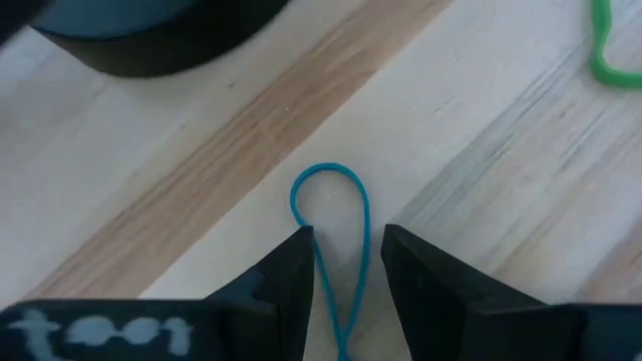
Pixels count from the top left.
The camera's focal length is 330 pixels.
Measured from the camera, the farther of the point at (x=269, y=186) and the point at (x=52, y=321) is the point at (x=269, y=186).
The point at (x=485, y=125) sits 9.9 cm from the camera.
The depth gap between the point at (x=604, y=44) and the farther point at (x=139, y=235) is 2.2 cm.
The point at (x=500, y=287) sits 6.5 cm from the camera.
